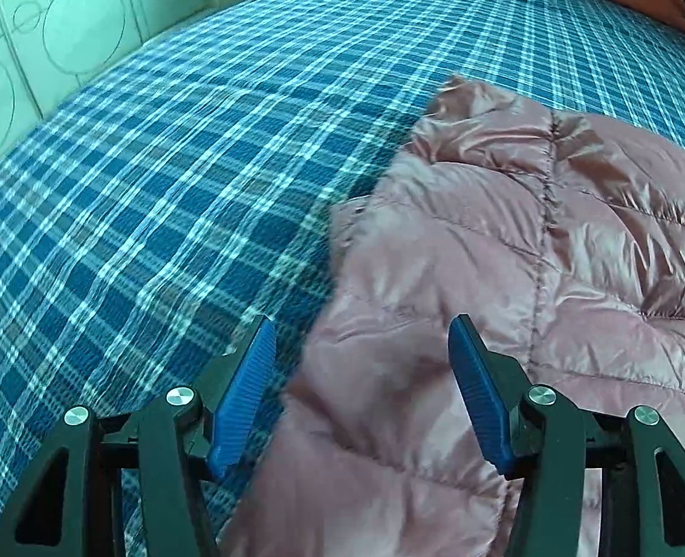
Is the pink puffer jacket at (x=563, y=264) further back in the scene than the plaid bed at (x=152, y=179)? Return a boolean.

False

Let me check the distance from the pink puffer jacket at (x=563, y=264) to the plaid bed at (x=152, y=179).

278mm.

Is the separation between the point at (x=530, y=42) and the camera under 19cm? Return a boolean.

False

